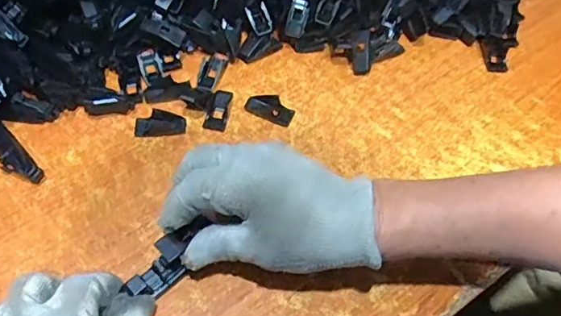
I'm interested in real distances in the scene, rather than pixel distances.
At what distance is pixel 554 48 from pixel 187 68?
14.13 inches

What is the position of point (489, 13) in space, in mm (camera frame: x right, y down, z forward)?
(203, -141, 482)

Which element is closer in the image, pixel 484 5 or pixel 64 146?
pixel 64 146

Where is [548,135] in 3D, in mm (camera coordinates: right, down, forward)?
(230, -20, 426)

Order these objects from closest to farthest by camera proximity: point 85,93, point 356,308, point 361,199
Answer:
point 361,199 → point 356,308 → point 85,93

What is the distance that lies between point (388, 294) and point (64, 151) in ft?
0.893

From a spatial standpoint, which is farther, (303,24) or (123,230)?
(303,24)

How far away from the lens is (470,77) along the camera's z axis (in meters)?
0.464

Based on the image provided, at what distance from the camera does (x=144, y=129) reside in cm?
40.6

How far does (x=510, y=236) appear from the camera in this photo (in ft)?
0.946

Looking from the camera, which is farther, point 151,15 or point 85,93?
point 151,15

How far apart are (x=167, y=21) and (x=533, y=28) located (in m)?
0.365

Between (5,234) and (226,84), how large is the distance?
0.213m

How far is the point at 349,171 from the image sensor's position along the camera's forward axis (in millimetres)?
392

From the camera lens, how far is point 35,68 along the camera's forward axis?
40.6cm

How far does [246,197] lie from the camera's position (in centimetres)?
28.4

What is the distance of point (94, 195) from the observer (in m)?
0.371

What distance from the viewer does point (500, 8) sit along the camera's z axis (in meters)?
0.484

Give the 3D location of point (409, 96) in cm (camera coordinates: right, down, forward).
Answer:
(11.5, -5.5, 44.4)

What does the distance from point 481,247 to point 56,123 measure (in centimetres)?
33.6

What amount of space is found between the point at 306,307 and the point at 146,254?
117 millimetres

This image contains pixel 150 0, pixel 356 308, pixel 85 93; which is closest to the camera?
pixel 356 308

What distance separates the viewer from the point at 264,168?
0.285 m
